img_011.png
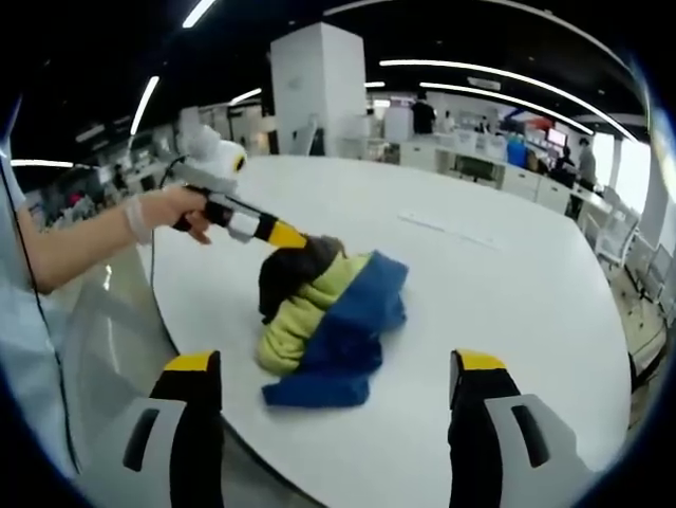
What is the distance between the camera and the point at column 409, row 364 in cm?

24.7 cm

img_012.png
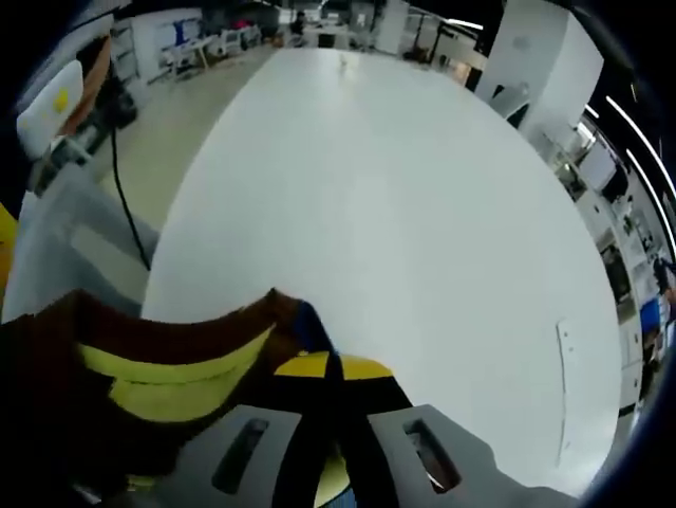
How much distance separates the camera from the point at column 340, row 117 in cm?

39.6 cm

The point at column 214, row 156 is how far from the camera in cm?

29.7 cm

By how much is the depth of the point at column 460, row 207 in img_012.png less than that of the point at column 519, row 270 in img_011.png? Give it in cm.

7.0 cm

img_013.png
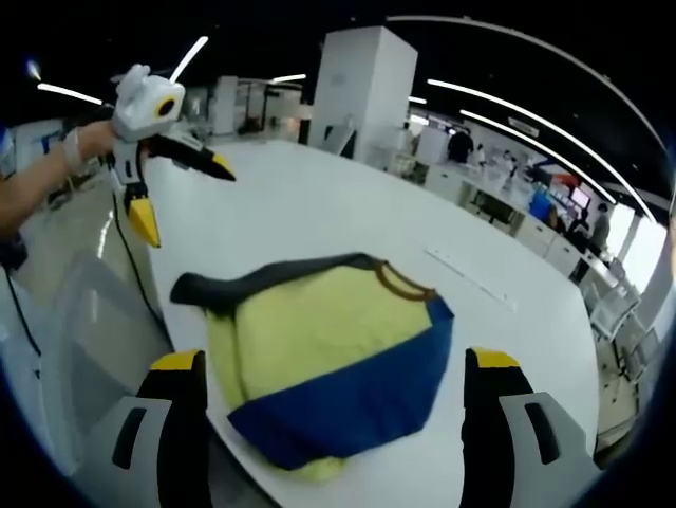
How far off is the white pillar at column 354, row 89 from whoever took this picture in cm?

238.5 cm

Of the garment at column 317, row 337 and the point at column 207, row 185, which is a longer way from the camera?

The point at column 207, row 185

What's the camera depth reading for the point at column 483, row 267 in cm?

54.1 cm

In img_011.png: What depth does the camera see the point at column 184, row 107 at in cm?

463.9 cm

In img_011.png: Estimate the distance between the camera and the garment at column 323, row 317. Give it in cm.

24.0 cm

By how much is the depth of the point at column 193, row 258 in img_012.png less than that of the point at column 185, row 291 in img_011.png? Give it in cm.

16.4 cm

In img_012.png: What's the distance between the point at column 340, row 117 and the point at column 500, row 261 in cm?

39.2 cm

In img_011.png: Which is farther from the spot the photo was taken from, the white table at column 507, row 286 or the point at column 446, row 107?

The point at column 446, row 107

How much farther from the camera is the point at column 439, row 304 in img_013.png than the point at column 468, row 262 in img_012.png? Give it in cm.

13.6 cm

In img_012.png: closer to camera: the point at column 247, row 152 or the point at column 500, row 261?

The point at column 500, row 261

